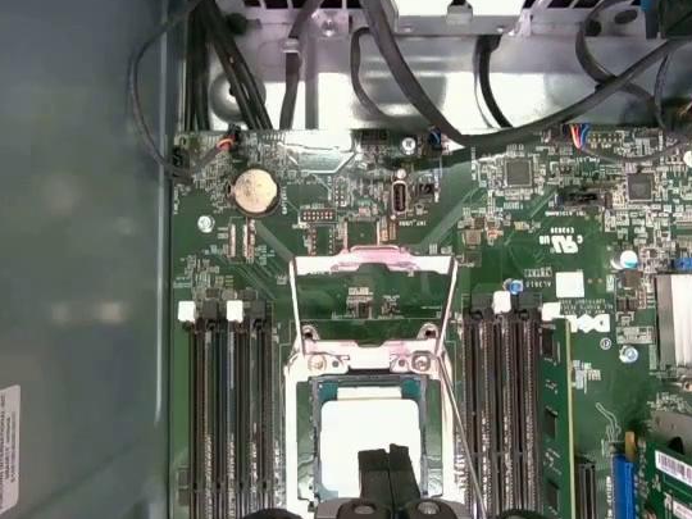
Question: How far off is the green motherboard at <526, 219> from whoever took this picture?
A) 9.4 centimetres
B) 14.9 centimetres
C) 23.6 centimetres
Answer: C

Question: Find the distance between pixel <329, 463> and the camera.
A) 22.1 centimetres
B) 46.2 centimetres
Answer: A

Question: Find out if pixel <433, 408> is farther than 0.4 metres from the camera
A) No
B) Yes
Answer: A

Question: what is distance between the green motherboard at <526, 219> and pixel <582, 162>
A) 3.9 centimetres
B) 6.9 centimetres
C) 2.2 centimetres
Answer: A

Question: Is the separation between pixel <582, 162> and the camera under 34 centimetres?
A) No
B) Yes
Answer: B

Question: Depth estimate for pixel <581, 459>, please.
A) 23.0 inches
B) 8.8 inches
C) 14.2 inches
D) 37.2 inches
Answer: B

